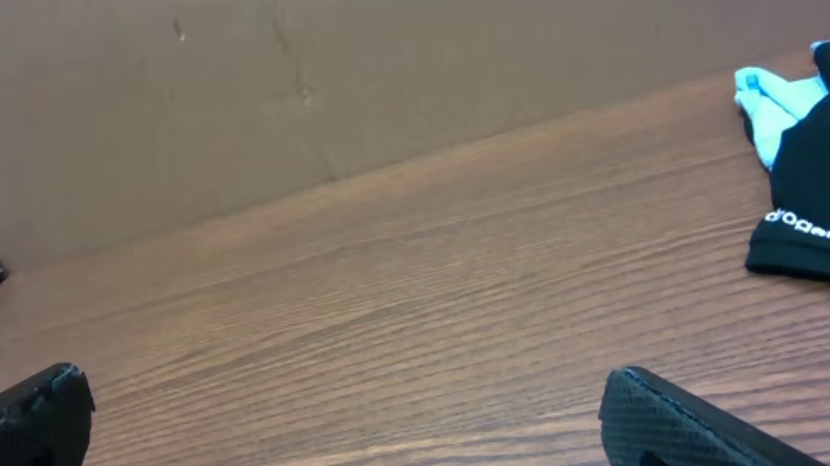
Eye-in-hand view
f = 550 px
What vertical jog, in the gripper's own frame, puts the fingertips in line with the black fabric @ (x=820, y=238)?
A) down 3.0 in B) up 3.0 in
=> A)
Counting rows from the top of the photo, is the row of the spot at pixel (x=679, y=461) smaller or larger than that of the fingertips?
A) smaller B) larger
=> B)
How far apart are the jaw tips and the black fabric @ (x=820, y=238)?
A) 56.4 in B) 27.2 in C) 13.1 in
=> C)
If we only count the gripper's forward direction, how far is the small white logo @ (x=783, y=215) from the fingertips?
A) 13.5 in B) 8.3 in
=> B)
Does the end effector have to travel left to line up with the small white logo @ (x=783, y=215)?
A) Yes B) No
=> B)
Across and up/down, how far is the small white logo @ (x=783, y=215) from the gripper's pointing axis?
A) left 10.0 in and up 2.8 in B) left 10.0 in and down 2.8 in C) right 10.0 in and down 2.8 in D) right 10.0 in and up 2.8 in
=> C)
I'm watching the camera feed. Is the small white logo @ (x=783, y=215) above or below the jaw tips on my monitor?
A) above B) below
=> A)
